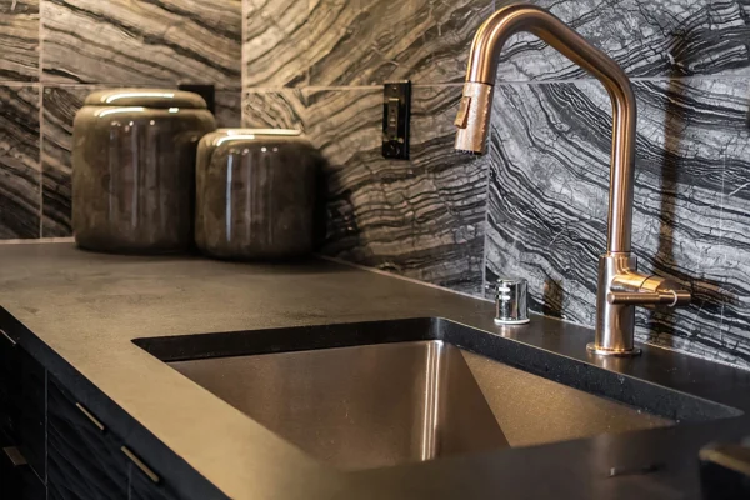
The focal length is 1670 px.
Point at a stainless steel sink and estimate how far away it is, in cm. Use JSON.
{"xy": [405, 389], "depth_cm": 190.0}
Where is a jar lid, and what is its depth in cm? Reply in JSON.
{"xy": [146, 98], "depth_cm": 241.7}
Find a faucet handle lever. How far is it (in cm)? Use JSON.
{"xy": [650, 298], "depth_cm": 169.0}
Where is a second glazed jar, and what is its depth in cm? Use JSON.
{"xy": [136, 169], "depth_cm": 239.8}
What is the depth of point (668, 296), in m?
1.685
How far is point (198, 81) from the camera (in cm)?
268.5
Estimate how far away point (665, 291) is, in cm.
168.7
